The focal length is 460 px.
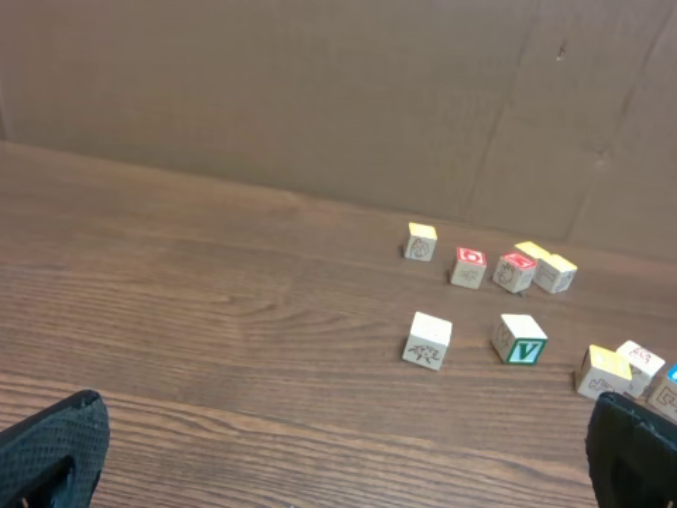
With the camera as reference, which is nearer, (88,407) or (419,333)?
(88,407)

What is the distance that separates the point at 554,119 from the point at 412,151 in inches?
6.88

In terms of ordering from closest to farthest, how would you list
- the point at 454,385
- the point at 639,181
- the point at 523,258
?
the point at 454,385 < the point at 523,258 < the point at 639,181

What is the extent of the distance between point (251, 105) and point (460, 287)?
33.5cm

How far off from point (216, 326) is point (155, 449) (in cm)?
11.4

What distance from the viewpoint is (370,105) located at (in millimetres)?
559

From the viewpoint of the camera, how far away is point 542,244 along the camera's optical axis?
0.61 metres

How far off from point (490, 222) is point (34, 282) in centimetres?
52.5

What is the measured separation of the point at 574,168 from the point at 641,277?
0.16 metres

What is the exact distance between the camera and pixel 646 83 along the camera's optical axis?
1.723ft

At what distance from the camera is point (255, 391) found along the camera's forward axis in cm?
31.2

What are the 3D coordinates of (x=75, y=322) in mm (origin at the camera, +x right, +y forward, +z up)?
(-195, 339, -51)

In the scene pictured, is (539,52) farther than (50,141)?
No

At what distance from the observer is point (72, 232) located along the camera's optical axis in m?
0.45

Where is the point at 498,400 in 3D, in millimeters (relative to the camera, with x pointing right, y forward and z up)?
(121, 343, -110)

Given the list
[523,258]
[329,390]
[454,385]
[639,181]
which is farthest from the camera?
[639,181]

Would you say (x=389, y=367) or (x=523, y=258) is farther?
(x=523, y=258)

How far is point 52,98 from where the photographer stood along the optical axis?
23.06 inches

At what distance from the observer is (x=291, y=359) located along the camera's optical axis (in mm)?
344

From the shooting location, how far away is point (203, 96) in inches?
22.42

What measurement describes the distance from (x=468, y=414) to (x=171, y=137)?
49.2 cm

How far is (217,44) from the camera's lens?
0.54m

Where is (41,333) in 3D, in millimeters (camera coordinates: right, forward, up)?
(-211, 324, -57)
